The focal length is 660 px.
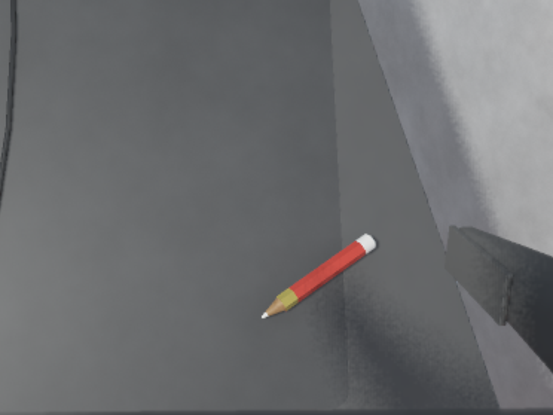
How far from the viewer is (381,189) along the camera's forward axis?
445 millimetres

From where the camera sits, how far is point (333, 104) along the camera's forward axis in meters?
0.45

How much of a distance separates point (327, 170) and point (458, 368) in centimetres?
15.1

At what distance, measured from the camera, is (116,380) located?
38.2cm

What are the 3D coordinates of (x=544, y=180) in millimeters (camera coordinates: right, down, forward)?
(297, -29, 778)

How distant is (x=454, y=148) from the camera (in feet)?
3.03

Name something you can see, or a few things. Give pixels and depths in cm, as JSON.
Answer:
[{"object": "pencil", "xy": [321, 275], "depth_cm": 41.4}]

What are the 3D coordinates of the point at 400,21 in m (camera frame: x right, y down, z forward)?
(0.172, -0.260, 0.958)

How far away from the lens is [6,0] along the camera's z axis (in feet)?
1.32

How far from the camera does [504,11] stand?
761 mm

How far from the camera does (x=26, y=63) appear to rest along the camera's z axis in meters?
0.40

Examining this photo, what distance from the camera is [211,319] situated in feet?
1.32
